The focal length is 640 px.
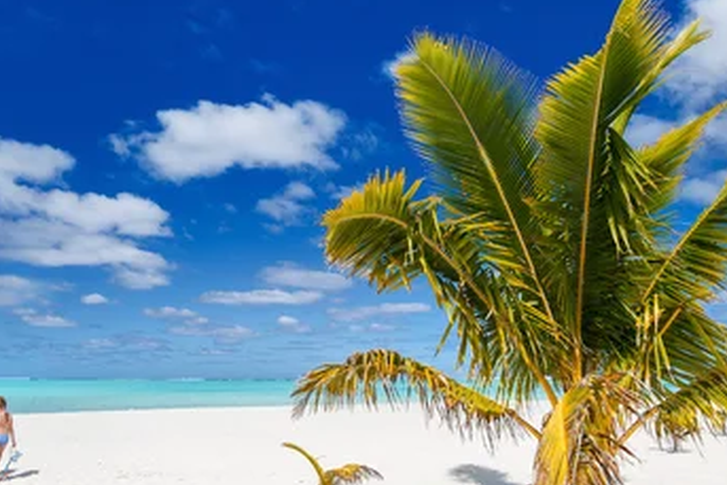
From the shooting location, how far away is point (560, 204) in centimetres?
570

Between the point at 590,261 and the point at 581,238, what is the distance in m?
0.35

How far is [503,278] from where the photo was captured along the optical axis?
6308mm

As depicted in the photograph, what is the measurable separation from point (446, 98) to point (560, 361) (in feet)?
8.65

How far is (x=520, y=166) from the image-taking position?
5907 mm

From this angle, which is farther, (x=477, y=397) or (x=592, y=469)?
(x=477, y=397)

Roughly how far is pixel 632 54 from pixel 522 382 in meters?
3.23

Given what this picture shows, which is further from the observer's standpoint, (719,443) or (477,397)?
(719,443)

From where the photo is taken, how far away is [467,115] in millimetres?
5616

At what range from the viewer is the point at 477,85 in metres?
5.52

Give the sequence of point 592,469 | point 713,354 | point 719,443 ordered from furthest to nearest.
point 719,443, point 713,354, point 592,469

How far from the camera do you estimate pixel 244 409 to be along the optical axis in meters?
32.8

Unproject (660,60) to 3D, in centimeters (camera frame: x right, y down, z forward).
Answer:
(233, -143, 509)

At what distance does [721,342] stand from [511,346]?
1.83 m

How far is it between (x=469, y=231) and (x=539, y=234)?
25.8 inches

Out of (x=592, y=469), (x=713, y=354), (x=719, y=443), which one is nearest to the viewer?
(x=592, y=469)

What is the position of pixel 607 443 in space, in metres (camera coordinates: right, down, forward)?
(1.92, 1.58, 4.95)

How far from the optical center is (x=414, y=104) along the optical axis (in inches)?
230

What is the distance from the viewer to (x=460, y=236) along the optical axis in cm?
623

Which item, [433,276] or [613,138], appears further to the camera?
[433,276]

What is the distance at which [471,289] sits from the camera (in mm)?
6294

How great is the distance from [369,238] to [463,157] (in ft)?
3.85

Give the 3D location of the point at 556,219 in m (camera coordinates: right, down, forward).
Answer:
(1.76, -0.21, 5.83)
